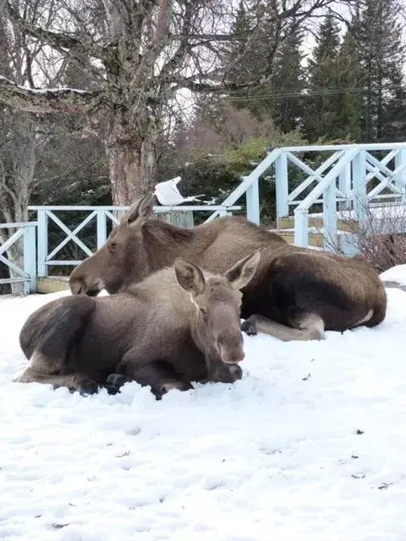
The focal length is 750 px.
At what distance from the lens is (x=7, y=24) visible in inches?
703

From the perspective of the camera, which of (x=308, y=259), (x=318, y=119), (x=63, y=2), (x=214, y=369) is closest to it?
(x=214, y=369)

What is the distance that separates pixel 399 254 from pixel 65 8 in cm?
658

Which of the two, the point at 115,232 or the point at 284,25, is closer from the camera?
the point at 115,232

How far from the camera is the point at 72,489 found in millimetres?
3531

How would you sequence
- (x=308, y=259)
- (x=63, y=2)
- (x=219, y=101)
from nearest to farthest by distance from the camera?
(x=308, y=259)
(x=63, y=2)
(x=219, y=101)

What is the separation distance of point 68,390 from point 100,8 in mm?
9369

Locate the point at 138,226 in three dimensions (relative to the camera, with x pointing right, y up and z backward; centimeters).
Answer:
(-66, 44, -770)

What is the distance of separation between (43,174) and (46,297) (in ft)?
41.6

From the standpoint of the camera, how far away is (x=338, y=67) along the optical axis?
35.5m

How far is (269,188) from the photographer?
24844mm

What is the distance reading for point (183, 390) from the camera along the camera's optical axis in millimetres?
5020

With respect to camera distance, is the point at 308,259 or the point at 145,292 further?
the point at 308,259

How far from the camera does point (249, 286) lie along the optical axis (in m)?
7.24

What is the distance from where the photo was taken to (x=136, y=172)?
1232 cm

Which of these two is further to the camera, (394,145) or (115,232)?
(394,145)

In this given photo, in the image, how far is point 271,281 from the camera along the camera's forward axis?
7.05m

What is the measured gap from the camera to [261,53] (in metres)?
13.4

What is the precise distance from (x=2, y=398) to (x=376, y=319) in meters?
3.72

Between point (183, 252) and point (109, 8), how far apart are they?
6090mm

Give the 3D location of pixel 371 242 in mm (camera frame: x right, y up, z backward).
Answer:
(2652, 445, -11859)

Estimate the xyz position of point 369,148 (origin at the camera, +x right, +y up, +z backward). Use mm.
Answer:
(3014, 2217, -13688)

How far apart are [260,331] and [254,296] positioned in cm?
43
